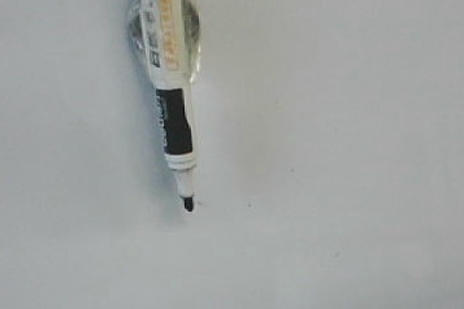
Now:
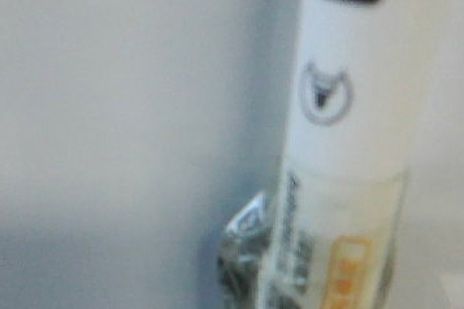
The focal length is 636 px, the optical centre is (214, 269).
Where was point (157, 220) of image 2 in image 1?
[107, 11]
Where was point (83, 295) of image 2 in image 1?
[81, 60]
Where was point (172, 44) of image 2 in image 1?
out of view
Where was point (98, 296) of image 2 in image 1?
[87, 60]
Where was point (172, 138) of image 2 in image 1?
out of view
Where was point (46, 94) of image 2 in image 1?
out of view
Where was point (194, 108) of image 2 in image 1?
out of view
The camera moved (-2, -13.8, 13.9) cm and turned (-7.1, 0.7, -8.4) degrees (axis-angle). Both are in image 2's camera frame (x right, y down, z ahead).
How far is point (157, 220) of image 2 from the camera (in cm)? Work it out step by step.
Same point in image 1: (107, 11)
Lens distortion: small
Without the rotation = (107, 11) rotated by (7.1, -0.7, 8.4) degrees = (139, -101)
Parallax in y = -101 - 220 = -321 px
Pixels from centre = -101 - 269 = -370 px
Depth = (focal length · move down - pixels from centre · move ahead) / parallax = (636 · (-13.8) - (-370) · 13.9) / (-321) = (-8776.8 - (-5143)) / (-321) = -3633.8 / (-321) = 11.3 cm
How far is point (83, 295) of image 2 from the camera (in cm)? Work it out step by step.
Same point in image 1: (81, 60)
Lens distortion: small
Without the rotation = (81, 60) rotated by (7.1, -0.7, 8.4) degrees = (105, -51)
Parallax in y = -51 - 295 = -346 px
Pixels from centre = -51 - 269 = -320 px
Depth = (focal length · move down - pixels from centre · move ahead) / parallax = (636 · (-13.8) - (-320) · 13.9) / (-346) = (-8776.8 - (-4448)) / (-346) = -4328.8 / (-346) = 12.5 cm
